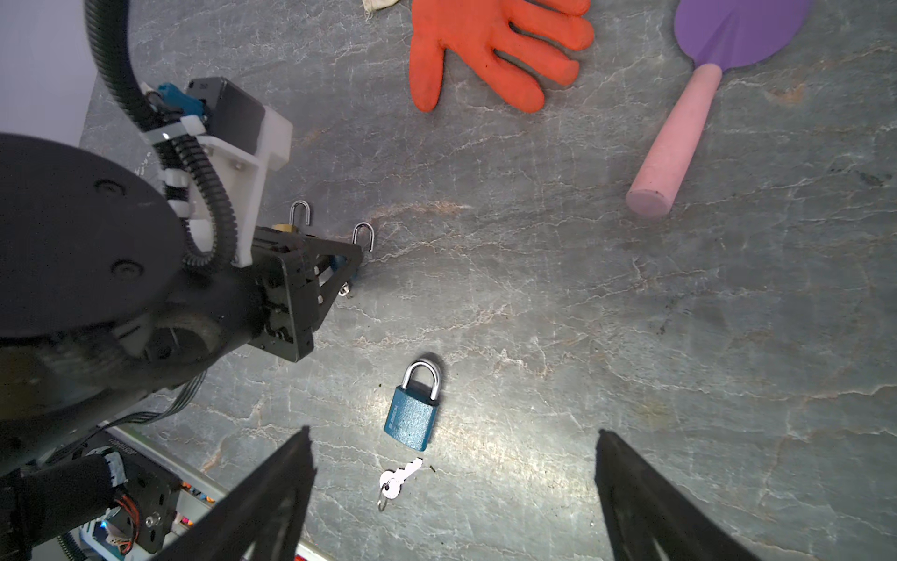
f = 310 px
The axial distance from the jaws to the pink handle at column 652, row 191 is 0.12 m.
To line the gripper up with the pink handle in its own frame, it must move 0.04 m up.
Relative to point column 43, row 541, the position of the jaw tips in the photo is higher.
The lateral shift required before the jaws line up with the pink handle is 0.12 m to the right.
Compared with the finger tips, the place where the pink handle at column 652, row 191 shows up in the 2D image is higher.
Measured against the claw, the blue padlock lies left.
